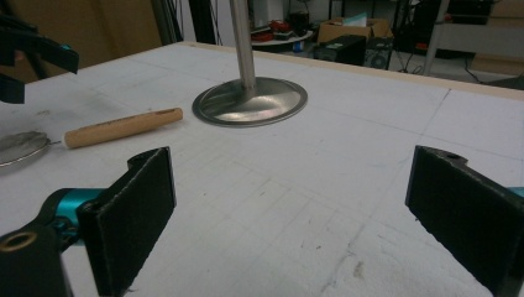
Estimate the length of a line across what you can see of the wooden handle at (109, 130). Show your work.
Physical size ≈ 12.4 cm
Edge pixels: (62, 141), (182, 114)
Size in the image = √((182 − 62)² + (141 − 114)²) = 123 px
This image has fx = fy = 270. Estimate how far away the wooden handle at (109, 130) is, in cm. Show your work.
Depth = focal length × physical size / size in the image = 270 × 12.4 / 123 = 27.2 cm
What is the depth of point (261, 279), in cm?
15.0
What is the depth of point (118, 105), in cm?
37.3
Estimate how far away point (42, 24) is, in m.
1.445
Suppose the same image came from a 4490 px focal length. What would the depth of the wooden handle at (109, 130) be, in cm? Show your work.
Depth = focal length × physical size / size in the image = 4490 × 12.4 / 123 = 452.7 cm
